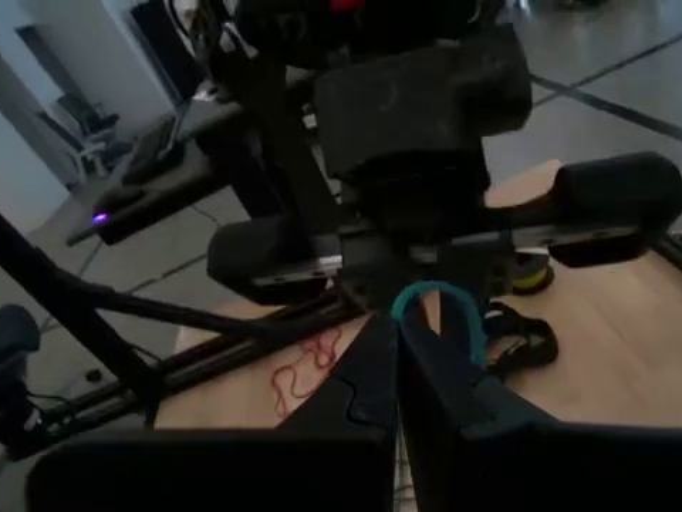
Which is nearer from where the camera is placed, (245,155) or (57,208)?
(245,155)

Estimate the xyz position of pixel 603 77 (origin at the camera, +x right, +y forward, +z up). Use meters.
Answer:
(1.518, 2.632, 1.032)

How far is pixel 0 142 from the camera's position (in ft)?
14.64

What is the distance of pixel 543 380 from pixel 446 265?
368mm

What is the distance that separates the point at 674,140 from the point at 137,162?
81.72 inches

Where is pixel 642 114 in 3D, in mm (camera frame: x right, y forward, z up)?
(1443, 2168, 676)

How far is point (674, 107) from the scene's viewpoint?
2.10m

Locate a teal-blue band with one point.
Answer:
[435,302]

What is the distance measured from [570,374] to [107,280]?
329.5 centimetres

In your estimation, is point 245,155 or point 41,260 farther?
point 245,155

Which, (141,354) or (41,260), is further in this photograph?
(141,354)

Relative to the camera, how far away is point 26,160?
4.65 m

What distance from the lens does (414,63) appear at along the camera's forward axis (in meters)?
0.15

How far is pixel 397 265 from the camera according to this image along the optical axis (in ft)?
0.62

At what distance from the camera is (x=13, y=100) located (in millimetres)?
4654

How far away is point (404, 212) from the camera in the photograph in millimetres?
191

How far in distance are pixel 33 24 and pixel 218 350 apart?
546.5cm

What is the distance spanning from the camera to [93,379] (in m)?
2.19
